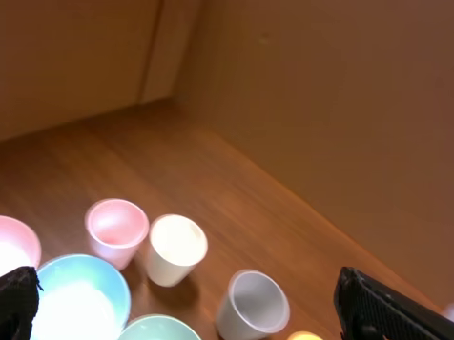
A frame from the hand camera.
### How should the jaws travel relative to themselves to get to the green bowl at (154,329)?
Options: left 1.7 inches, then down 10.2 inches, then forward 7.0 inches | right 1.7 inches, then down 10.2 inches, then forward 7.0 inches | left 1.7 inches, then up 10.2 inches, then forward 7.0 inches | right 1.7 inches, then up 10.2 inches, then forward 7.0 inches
left 1.7 inches, then down 10.2 inches, then forward 7.0 inches

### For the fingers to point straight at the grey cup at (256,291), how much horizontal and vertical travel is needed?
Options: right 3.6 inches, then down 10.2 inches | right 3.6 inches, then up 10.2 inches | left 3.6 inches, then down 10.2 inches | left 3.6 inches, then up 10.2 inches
right 3.6 inches, then down 10.2 inches

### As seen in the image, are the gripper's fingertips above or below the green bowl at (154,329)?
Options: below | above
above

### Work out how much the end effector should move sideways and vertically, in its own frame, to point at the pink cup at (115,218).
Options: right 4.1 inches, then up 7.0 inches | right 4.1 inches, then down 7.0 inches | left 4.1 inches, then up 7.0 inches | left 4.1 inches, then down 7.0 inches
left 4.1 inches, then down 7.0 inches

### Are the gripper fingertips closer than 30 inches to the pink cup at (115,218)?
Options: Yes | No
Yes

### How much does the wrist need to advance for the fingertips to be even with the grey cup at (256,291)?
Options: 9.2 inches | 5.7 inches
9.2 inches

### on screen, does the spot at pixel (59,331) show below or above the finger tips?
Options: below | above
below

